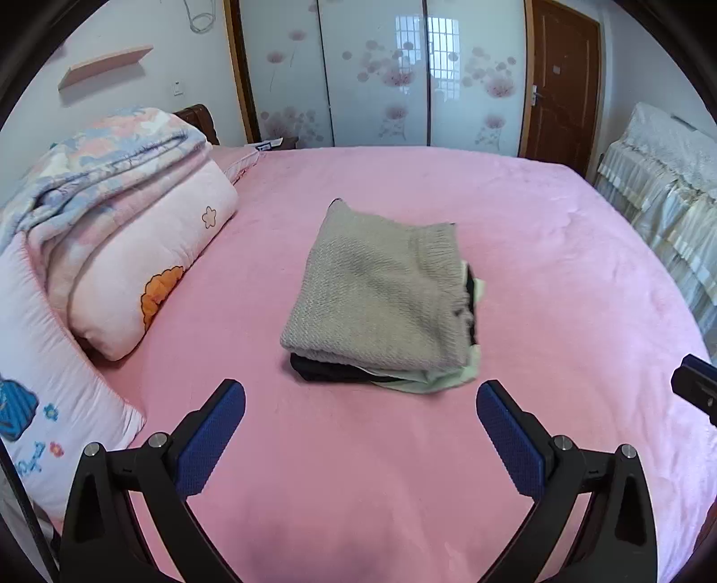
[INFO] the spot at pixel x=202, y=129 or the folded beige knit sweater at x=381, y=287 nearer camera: The folded beige knit sweater at x=381, y=287.
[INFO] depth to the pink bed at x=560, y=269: 51 cm.
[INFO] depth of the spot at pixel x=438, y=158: 105 cm.
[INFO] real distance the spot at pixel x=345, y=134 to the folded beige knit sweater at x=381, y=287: 185 cm.
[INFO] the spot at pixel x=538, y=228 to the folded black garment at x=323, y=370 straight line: 69 cm.
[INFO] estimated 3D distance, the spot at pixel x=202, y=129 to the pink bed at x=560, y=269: 174 cm.
